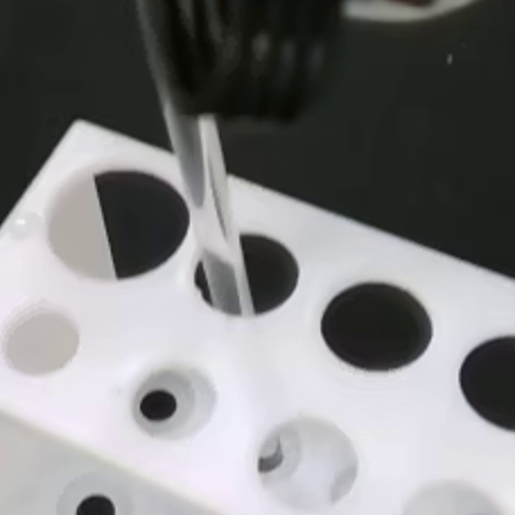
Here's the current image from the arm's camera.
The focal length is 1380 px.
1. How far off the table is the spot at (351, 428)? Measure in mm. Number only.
90
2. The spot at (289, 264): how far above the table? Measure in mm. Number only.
83
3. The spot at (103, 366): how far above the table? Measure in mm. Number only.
90
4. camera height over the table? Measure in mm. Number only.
332
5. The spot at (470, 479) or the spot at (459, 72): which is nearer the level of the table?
spot at (459, 72)
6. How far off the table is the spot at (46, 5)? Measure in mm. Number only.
0
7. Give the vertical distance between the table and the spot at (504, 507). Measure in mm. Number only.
90
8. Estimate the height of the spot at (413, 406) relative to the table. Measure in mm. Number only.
91
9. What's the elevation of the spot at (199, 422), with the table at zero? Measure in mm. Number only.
87
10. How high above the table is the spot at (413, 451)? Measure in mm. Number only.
90
